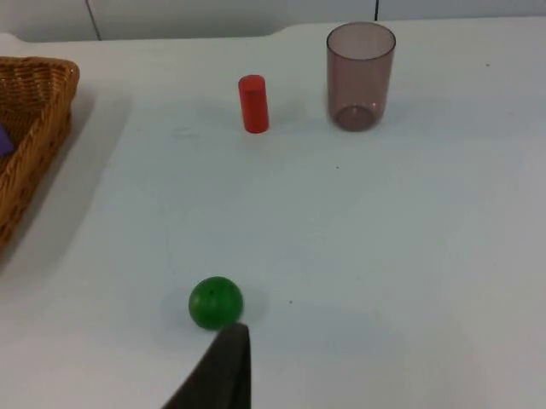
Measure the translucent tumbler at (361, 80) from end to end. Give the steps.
Actual span ≈ 11.1 cm
Edge pixels: (361, 22), (361, 130)
Span in the image = 130 - 22 = 108 px
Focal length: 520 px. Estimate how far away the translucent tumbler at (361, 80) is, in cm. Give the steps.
Distance from the camera = focal length * actual span / span in the image = 520 * 11.1 / 108 = 53.4 cm
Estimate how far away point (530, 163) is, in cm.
53.2
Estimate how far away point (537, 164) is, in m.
0.531
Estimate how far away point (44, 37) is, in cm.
78.2
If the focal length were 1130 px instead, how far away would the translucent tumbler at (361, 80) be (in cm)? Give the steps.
Distance from the camera = focal length * actual span / span in the image = 1130 * 11.1 / 108 = 116.1 cm
